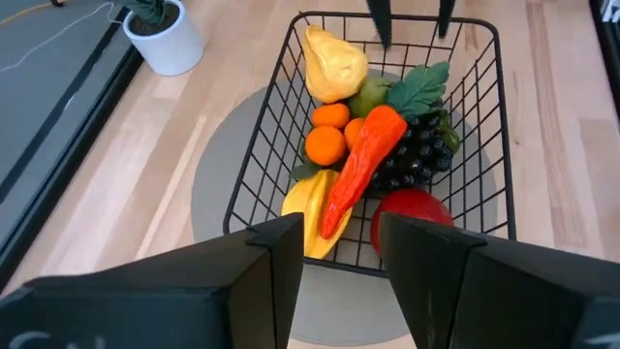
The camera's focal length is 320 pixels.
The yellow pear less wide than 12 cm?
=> yes
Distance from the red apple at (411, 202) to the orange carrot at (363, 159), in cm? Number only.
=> 6
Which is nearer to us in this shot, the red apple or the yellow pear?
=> red apple
